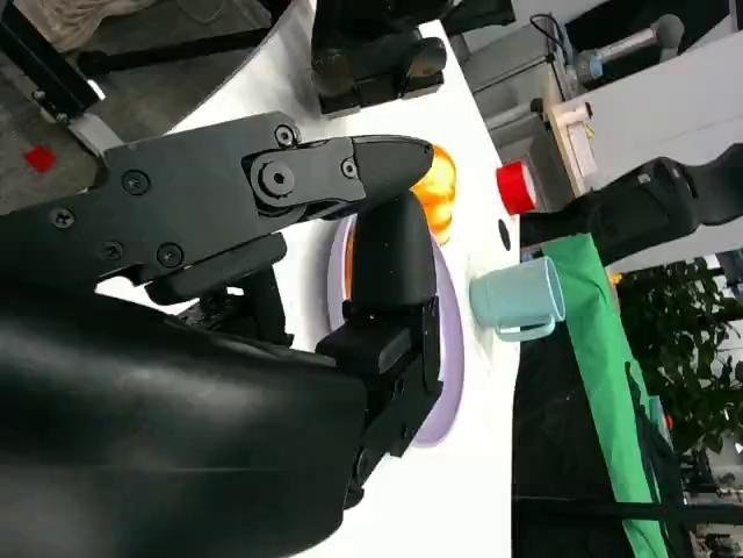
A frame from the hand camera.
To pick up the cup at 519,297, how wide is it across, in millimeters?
114 millimeters

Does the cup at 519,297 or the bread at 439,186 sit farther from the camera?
the cup

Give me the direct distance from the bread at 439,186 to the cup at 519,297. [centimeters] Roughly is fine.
17 centimeters

